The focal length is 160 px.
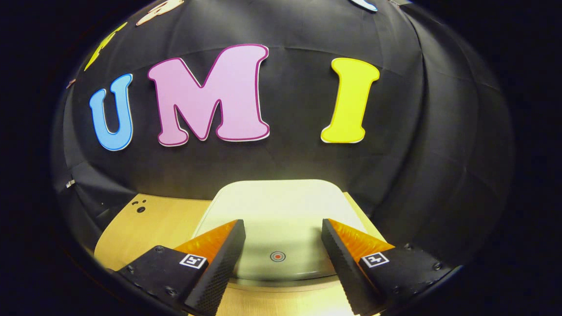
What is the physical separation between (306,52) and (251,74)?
15.3cm

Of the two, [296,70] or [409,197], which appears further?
[409,197]

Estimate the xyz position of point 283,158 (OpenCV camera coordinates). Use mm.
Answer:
(7, 0, 474)

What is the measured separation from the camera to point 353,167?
1.755ft

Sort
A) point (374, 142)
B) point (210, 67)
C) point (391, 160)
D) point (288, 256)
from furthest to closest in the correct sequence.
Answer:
point (391, 160), point (374, 142), point (210, 67), point (288, 256)

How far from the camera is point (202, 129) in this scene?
15.34 inches

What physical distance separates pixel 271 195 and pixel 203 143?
0.297m

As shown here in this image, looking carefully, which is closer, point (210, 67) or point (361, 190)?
point (210, 67)

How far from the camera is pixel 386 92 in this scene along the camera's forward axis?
1.250 feet

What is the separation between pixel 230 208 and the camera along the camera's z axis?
20.3cm

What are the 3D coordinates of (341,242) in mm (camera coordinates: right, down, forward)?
(47, 74, 98)

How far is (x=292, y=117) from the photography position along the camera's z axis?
40.5 cm

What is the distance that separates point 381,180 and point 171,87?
2.842 ft

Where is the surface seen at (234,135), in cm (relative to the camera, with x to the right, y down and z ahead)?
(-12.8, -6.9, 41.2)

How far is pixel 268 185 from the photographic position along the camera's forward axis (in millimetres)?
269

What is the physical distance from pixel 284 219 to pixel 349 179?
0.464m

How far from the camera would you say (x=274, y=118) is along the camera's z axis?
0.400 meters

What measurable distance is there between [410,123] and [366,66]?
324 millimetres

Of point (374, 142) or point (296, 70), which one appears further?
point (374, 142)

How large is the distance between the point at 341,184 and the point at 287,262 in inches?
20.24

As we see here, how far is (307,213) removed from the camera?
0.193m

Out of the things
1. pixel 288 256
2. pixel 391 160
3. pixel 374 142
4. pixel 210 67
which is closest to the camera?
pixel 288 256

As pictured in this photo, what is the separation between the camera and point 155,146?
0.399 m
